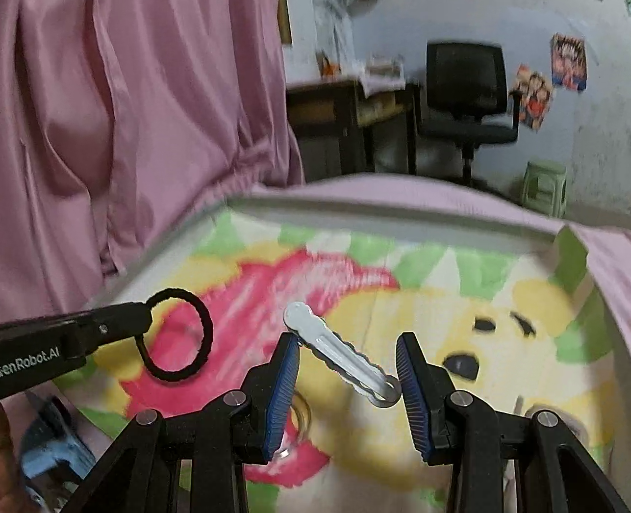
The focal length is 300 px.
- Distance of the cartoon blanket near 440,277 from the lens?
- Around 21.9 cm
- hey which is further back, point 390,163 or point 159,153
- Point 390,163
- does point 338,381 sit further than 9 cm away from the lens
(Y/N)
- Y
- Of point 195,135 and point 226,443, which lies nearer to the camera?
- Point 226,443
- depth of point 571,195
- Around 140.9 cm
